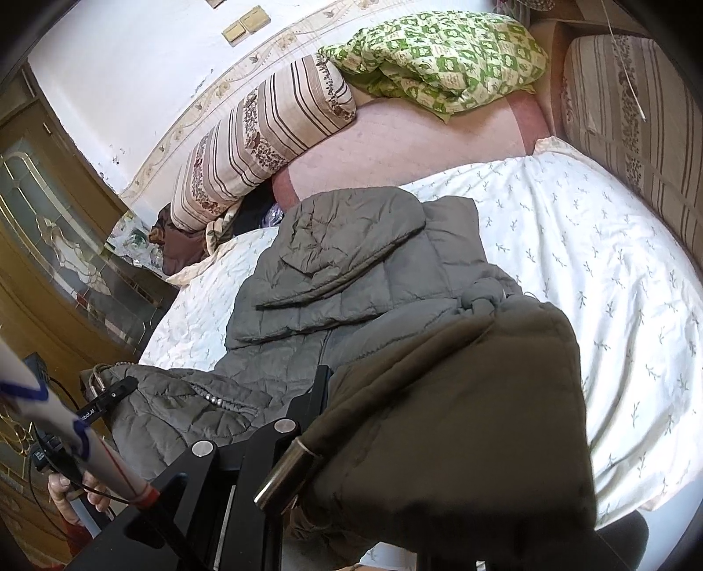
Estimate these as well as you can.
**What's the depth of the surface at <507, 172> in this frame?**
It's 45.3 centimetres away.

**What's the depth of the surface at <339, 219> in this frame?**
It's 41.1 centimetres away.

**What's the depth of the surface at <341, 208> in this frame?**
It's 42.8 centimetres away.

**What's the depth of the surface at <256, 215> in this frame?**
It's 84.8 centimetres away.

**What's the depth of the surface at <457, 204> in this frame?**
It's 36.4 centimetres away.

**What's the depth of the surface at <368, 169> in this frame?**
It's 62.1 centimetres away.

